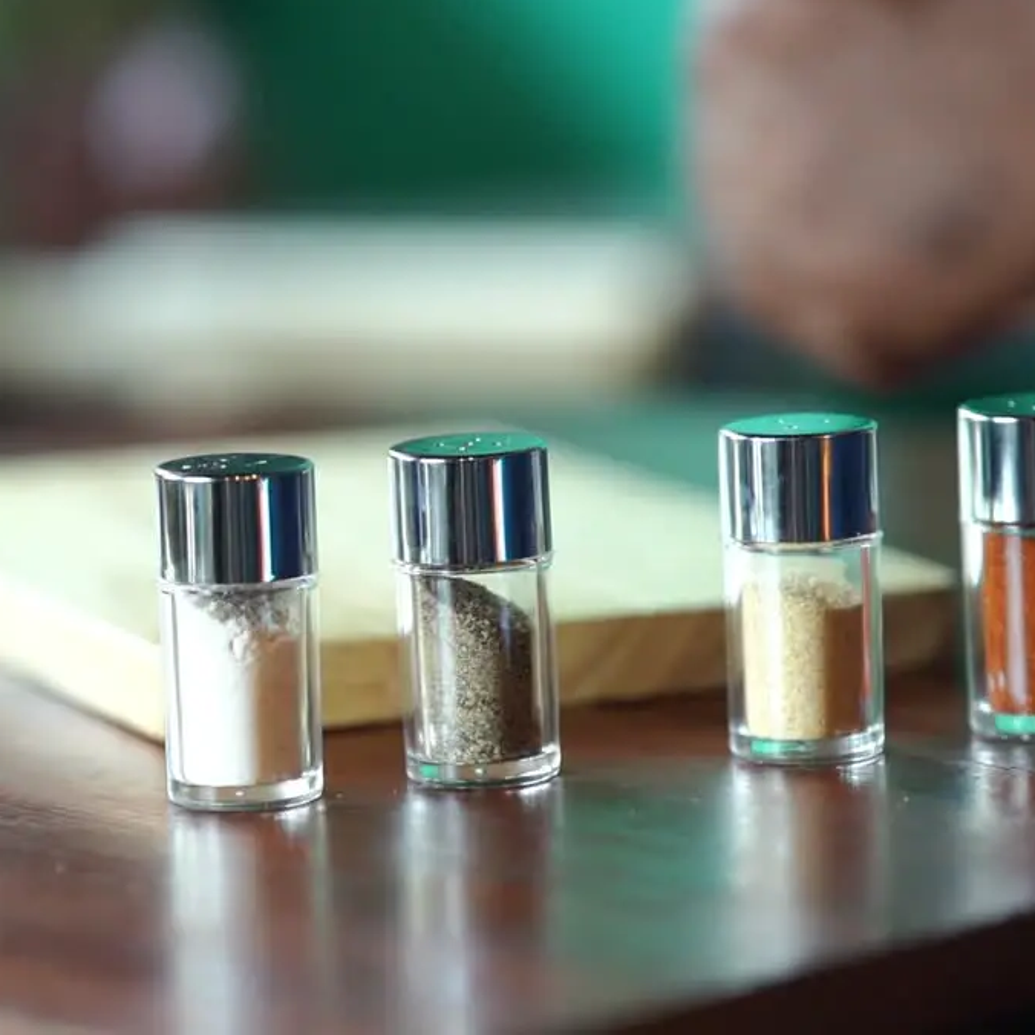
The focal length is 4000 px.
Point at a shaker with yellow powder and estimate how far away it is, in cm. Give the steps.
Position in the image: (804, 587)
Edges: (796, 414), (807, 760)
Size in pixels = √((807 − 796)² + (760 − 414)²) = 346 px
Real size ≈ 8.9 cm
Distance = focal length × real size / size in pixels = 4000 × 8.9 / 346 = 102.9 cm
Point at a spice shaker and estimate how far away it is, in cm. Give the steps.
Position in the image: (239, 630)
Edges: (236, 453), (244, 806)
Size in pixels = √((244 − 236)² + (806 − 453)²) = 353 px
Real size ≈ 9.0 cm
Distance = focal length × real size / size in pixels = 4000 × 9.0 / 353 = 102.0 cm
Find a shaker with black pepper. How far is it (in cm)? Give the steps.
Position in the image: (476, 610)
Edges: (464, 437), (484, 783)
Size in pixels = √((484 − 464)² + (783 − 437)²) = 347 px
Real size ≈ 8.9 cm
Distance = focal length × real size / size in pixels = 4000 × 8.9 / 347 = 102.6 cm
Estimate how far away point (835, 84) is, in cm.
147.1
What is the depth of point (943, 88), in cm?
147.3
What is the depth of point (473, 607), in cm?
102.7
